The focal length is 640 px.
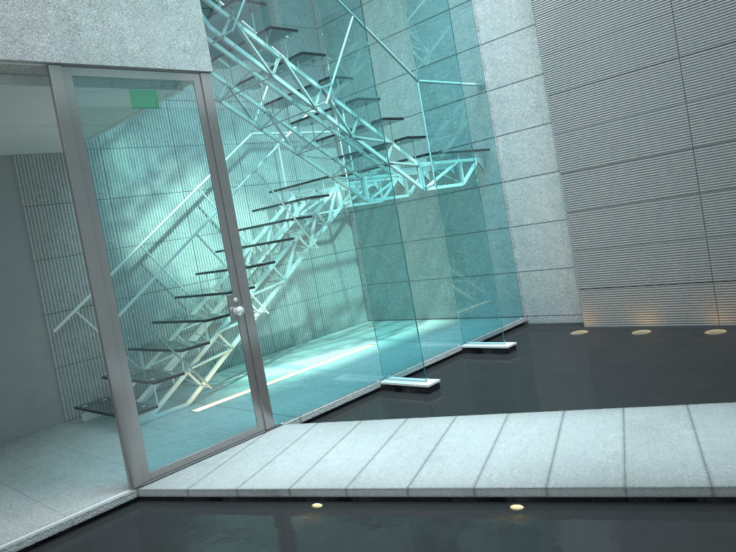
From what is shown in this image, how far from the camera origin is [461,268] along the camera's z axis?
4903 millimetres

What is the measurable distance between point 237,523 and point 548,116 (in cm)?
400

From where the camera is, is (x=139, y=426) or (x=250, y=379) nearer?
(x=139, y=426)

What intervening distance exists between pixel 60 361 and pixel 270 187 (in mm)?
2287

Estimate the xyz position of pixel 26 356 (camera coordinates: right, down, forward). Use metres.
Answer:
(-2.46, 0.74, 4.59)

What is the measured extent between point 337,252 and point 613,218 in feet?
7.13

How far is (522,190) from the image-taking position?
5.50 meters

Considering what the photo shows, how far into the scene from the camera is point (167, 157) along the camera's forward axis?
3349 millimetres

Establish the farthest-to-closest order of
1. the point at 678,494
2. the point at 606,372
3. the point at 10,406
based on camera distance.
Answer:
the point at 10,406, the point at 606,372, the point at 678,494

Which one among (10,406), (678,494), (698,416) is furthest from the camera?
(10,406)

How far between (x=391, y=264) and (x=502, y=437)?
1.52m

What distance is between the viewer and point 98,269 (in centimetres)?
303

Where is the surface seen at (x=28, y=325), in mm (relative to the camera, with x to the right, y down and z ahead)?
(-2462, 517, 4617)

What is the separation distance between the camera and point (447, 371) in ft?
14.7

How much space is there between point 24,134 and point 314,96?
1.87m

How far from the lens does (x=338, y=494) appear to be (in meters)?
2.64

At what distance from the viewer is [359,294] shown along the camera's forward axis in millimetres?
4253

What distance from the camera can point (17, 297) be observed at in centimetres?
458

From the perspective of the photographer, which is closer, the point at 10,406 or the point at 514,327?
the point at 10,406

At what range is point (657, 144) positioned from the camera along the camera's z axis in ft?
14.8

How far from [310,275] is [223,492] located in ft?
4.84

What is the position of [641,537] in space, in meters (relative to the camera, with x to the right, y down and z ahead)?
(0.86, 0.89, 2.00)
